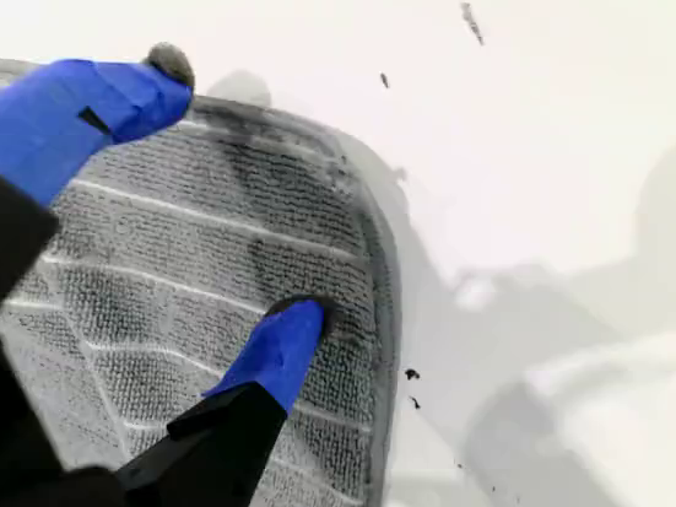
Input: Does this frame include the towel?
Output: yes
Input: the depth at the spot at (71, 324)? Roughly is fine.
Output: 7 inches
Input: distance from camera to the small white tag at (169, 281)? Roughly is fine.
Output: I can't tell, because I don't see any small white tag.
